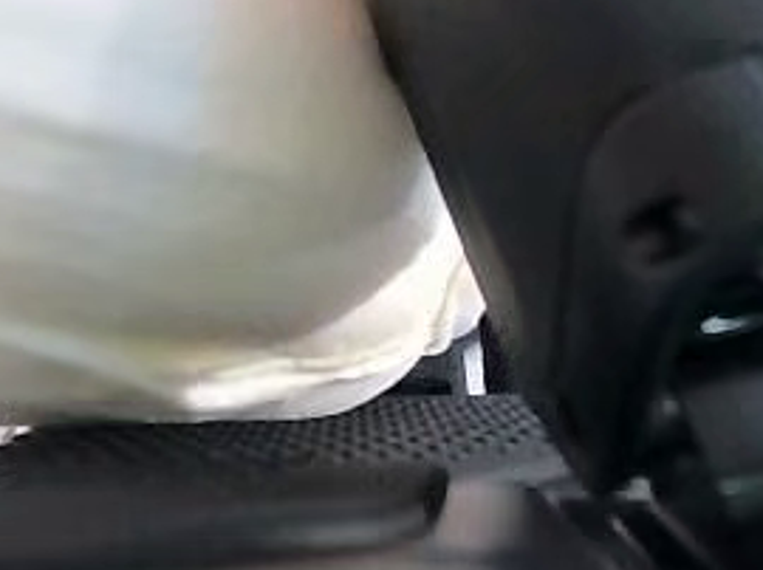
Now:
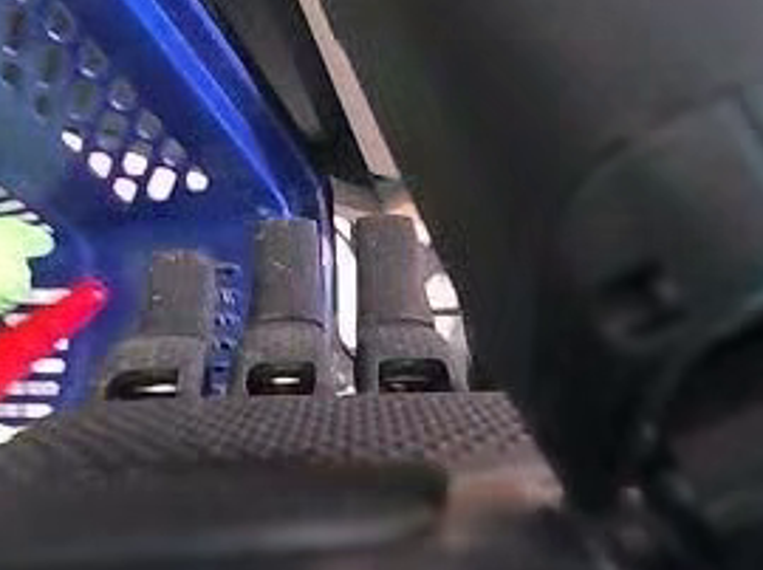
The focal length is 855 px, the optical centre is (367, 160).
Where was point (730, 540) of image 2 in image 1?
on the gripper
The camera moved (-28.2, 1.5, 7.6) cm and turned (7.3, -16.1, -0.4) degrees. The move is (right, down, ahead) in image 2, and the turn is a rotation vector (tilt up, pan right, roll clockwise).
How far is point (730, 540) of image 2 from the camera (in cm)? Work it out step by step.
Same point in image 1: it moves with the camera, so can't triangulate
Depth ≈ 5.5 cm
